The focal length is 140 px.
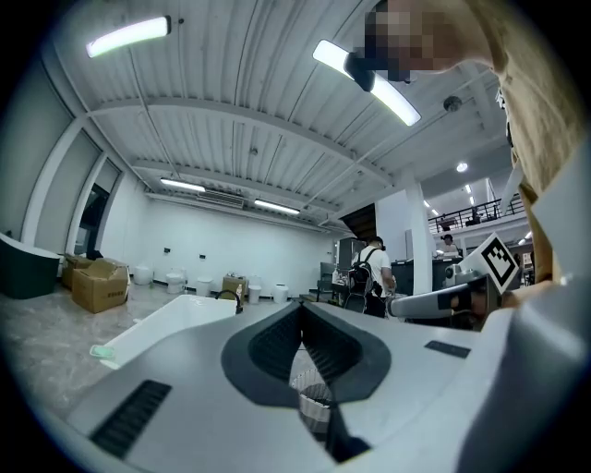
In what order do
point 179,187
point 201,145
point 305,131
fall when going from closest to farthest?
point 305,131 → point 201,145 → point 179,187

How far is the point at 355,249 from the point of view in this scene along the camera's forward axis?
3376 millimetres

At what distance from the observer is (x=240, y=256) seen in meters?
3.991

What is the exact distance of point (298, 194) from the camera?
130.24 inches

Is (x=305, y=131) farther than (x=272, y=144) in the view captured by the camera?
No

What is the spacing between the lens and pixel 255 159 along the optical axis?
89.65 inches

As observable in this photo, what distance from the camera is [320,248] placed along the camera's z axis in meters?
5.132

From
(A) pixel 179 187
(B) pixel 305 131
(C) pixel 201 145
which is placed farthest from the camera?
(A) pixel 179 187

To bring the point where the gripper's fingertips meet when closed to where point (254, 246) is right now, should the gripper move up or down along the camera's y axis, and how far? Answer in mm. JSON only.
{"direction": "down", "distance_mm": 304}

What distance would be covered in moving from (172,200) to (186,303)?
11.134 feet

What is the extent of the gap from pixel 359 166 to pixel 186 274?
4.776m

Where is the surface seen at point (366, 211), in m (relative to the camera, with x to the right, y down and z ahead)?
(1.781, -0.623, 3.442)

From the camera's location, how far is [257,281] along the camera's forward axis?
3838 mm

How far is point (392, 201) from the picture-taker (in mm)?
3018

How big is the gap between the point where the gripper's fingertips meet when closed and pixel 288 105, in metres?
1.997

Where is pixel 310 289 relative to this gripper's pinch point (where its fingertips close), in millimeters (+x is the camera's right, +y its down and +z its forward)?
(421, 1877, 4579)

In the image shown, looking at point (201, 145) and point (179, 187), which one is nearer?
point (201, 145)

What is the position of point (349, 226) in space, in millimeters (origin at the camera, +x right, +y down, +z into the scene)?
(1576, -244, 4161)

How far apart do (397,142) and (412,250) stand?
2.549m

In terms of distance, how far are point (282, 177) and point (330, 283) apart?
7.905ft

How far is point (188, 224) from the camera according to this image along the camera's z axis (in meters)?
3.522

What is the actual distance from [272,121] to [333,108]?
751mm

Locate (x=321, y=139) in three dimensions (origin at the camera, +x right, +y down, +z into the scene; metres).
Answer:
(0.318, -1.307, 1.674)

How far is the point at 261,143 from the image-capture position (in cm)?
192.8

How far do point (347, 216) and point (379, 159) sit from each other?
2158mm

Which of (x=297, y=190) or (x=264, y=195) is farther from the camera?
(x=264, y=195)

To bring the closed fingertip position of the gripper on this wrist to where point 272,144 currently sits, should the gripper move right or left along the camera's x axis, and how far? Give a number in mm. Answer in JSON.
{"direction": "left", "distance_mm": 409}
